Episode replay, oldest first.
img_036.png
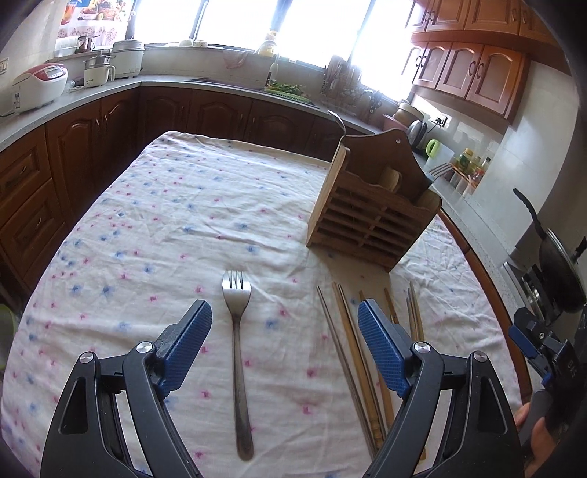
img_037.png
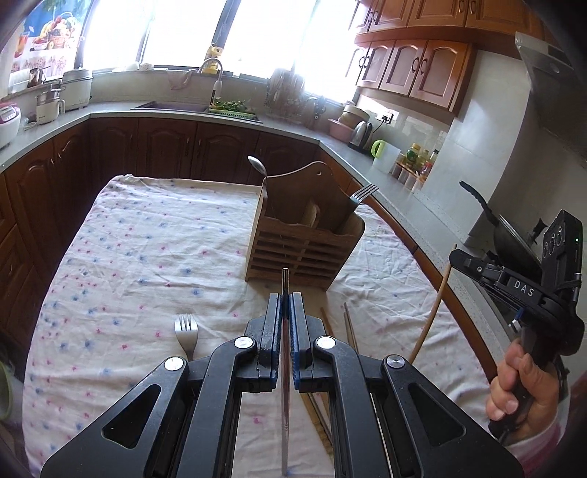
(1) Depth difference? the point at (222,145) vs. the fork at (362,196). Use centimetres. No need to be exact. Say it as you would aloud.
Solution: eighty-four centimetres
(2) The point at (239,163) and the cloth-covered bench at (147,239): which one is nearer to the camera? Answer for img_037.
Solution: the cloth-covered bench at (147,239)
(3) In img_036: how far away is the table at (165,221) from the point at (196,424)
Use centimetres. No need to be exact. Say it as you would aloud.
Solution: twenty-three centimetres
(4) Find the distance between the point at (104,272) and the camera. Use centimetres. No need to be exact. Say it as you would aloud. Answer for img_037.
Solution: twenty-six centimetres
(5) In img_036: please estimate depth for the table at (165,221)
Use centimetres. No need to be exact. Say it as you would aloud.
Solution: twenty-six centimetres
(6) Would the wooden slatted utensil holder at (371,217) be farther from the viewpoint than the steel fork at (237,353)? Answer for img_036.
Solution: yes
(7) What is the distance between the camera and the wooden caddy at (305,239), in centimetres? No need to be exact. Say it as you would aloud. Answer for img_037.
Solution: thirty centimetres
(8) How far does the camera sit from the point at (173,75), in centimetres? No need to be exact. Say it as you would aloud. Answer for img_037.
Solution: one hundred eighteen centimetres
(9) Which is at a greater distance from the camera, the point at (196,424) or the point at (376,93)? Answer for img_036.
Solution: the point at (376,93)
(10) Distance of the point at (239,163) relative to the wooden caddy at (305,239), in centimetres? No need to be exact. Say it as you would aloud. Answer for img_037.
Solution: one hundred nine centimetres
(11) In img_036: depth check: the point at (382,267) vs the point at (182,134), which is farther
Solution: the point at (182,134)
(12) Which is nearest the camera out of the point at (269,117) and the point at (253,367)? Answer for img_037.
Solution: the point at (253,367)
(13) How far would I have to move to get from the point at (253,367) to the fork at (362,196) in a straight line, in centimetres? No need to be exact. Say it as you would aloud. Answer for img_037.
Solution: thirty-one centimetres
